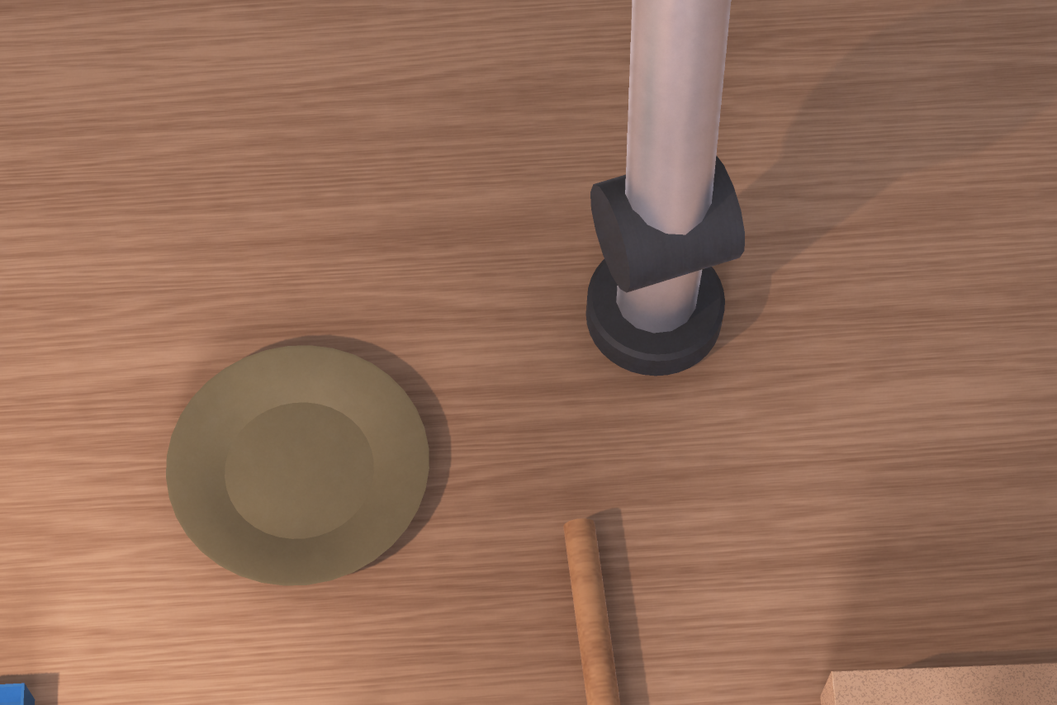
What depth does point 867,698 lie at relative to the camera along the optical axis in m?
1.549

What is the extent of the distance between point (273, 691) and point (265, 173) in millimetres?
465

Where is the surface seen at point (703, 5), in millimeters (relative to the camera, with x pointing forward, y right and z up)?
(1363, 113, 225)

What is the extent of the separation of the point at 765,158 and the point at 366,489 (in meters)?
0.461

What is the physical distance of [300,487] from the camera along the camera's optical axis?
1.684 metres

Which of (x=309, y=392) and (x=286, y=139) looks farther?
(x=286, y=139)

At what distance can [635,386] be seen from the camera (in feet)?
5.685

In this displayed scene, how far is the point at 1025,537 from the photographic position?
1.676 m

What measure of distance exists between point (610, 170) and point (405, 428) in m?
0.306

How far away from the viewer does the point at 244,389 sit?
5.623 ft

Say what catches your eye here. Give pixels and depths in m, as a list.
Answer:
- plate [297,465]: 1.693 m

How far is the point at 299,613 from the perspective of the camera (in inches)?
64.57

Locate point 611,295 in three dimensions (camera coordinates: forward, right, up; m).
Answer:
(1.732, 0.068, 0.047)

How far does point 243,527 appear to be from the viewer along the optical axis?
5.464 ft

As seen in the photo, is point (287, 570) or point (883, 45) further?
point (883, 45)

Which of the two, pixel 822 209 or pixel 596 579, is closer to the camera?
pixel 596 579

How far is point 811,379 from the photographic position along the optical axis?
5.702ft

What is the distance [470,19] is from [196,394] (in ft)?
1.450
